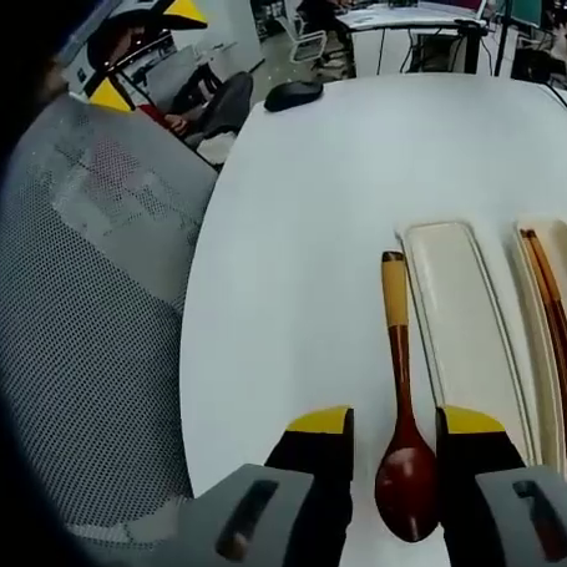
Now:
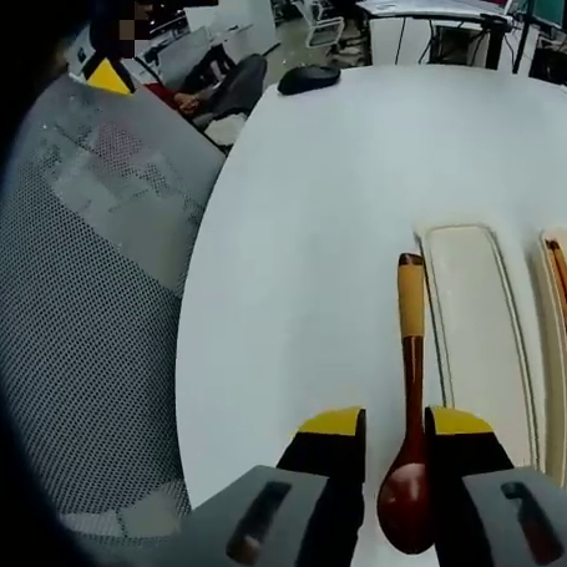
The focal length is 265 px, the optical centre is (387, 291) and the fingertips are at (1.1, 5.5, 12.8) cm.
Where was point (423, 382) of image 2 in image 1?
[410, 369]
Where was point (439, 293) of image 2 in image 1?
[421, 287]
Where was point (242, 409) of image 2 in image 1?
[242, 412]
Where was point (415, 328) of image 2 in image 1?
[400, 318]
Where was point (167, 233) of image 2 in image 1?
[165, 253]
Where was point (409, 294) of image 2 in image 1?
[393, 288]
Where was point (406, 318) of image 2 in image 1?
[391, 310]
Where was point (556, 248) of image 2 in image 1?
[533, 237]
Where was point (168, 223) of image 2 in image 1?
[166, 242]
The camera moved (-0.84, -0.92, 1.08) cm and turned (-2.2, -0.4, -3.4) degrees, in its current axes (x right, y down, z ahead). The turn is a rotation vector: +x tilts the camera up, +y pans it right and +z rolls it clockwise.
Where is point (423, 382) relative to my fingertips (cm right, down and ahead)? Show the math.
In image 1: (410, 369)
Lens distortion: small
Corrected for the turn = (410, 369) rotated by (2.2, 0.4, 3.4) degrees = (407, 359)
Parallax in y = 359 − 382 = -23 px
Pixels from centre = 359 − 291 = 68 px
Depth = (focal length × move down − pixels from centre × move ahead) / parallax = (265 × (-0.92) − 68 × 1.08) / (-23) = (-243.8 − 73.44) / (-23) = -317.24 / (-23) = 13.8 cm
Right of the camera ≈ 2.0 cm
Down from the camera ≈ 5.0 cm
Offset = (right, down, depth) − fingertips = (2.0, 5.0, 13.8) − (1.1, 5.5, 12.8) = (0.9, -0.5, 1.0) cm
If I closed now, would that point be between the fingertips? maybe
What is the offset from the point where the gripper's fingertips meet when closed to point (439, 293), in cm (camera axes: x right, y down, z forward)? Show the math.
In image 1: (421, 287)
Lens distortion: small
Corrected for the turn = (421, 287) rotated by (2.2, 0.4, 3.4) degrees = (423, 279)
Parallax in x = 423 − 439 = -16 px
Pixels from centre = 423 − 387 = 36 px
Depth = (focal length × move right − pixels from centre × move ahead) / parallax = (265 × (-0.84) − 36 × 1.08) / (-16) = (-222.6 − 38.88) / (-16) = -261.48 / (-16) = 16.3 cm
Right of the camera = (x − centre x) × depth / focal length = (439 − 387) × 16.3 / 265 = 3.2 cm
Down from the camera = (y − centre y) × depth / focal length = (293 − 291) × 16.3 / 265 = 0.1 cm
Offset = (right, down, depth) − fingertips = (3.2, 0.1, 16.3) − (1.1, 5.5, 12.8) = (2.1, -5.4, 3.5) cm
If I closed now, would that point be between the fingertips? no
